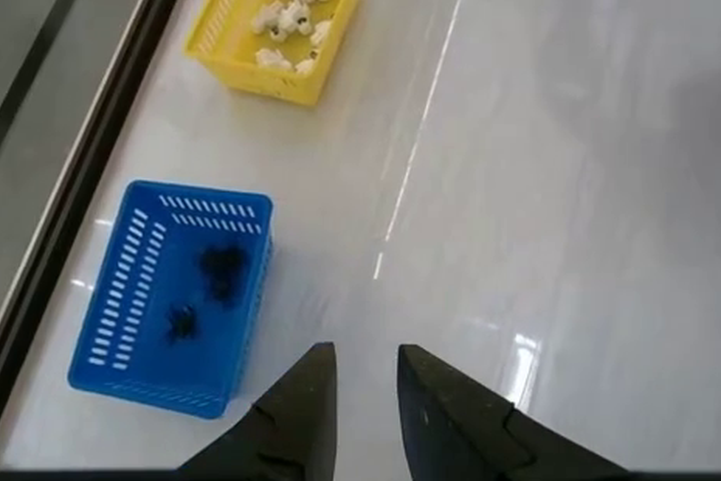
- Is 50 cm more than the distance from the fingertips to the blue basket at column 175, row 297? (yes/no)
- Yes.
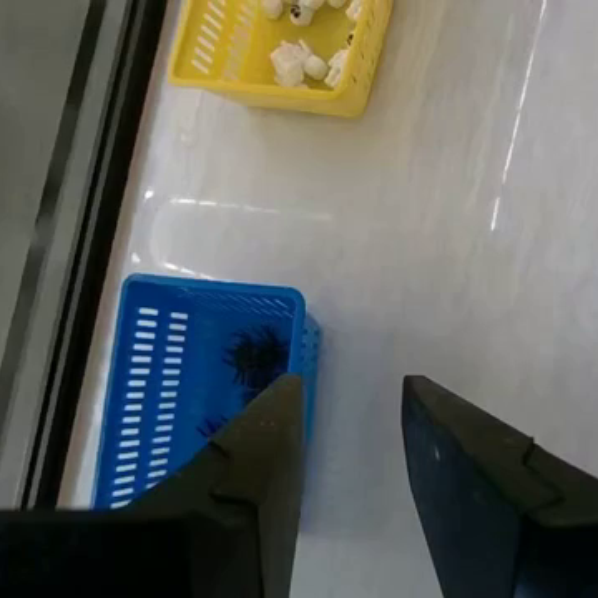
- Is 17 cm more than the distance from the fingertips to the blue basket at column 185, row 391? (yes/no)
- No.
